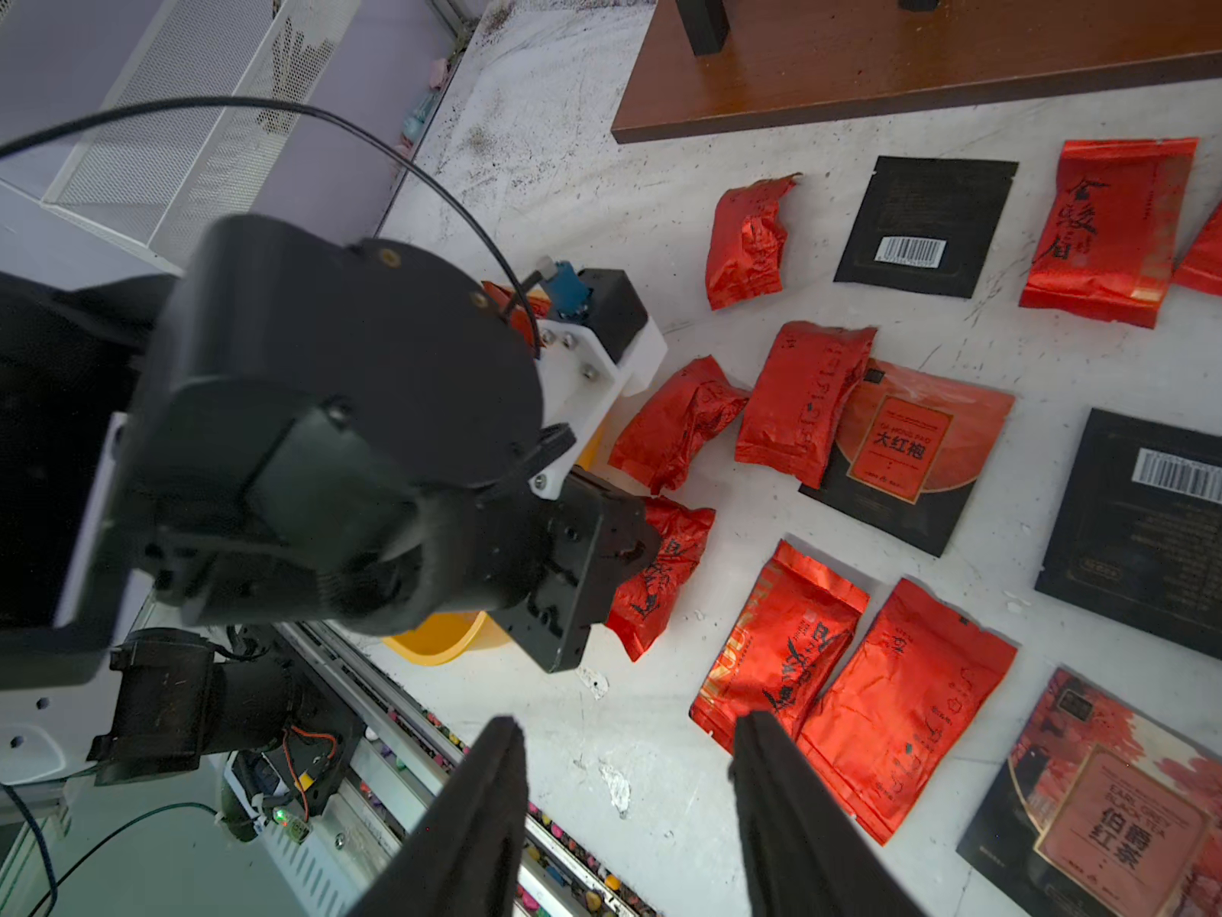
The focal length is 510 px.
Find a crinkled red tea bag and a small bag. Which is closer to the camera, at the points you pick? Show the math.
Crinkled red tea bag: at (789, 638), depth: about 27.3 cm
Small bag: at (697, 403), depth: about 32.2 cm
Compare the depths: 27.3 < 32.2
Closer: crinkled red tea bag
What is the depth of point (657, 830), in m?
0.288
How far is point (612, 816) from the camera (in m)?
0.301
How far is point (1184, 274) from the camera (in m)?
0.249
